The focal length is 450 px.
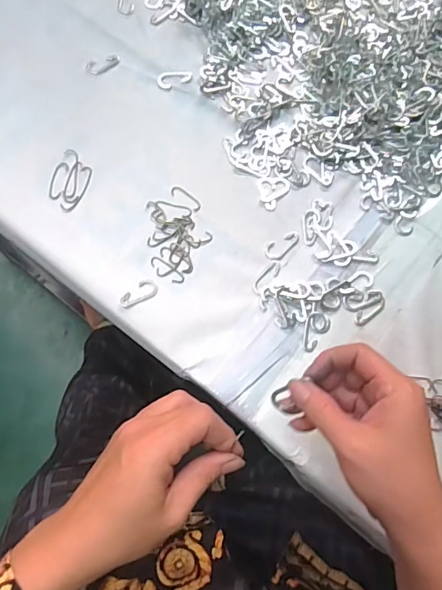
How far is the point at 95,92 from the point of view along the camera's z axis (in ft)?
1.611

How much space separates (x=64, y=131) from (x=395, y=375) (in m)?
0.394

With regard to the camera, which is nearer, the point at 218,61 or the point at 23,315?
the point at 218,61

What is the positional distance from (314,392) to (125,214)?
0.256 metres

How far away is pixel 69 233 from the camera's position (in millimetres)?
432

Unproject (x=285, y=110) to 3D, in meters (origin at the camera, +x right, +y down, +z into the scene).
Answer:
(0.069, -0.198, 0.488)

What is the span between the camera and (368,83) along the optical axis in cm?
47.8

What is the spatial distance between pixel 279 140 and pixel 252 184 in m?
0.059

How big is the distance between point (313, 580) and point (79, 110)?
0.508m

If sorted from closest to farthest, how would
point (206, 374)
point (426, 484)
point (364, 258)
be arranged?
point (426, 484) → point (206, 374) → point (364, 258)

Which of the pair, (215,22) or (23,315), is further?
(23,315)

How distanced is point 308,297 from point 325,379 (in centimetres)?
11.9

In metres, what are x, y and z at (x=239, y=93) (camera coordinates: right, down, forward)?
(0.020, -0.217, 0.491)

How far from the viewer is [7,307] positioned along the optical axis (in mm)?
1250

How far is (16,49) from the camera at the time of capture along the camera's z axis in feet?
1.656

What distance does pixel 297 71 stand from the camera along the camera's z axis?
0.508 m

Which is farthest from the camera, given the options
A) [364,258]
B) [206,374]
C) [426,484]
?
[364,258]

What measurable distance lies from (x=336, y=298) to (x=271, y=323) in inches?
2.57

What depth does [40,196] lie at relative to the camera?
443 millimetres

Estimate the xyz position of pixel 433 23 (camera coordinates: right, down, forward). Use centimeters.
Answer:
(24.6, -31.5, 52.7)

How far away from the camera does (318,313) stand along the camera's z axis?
0.414 m

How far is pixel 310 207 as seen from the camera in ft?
1.481
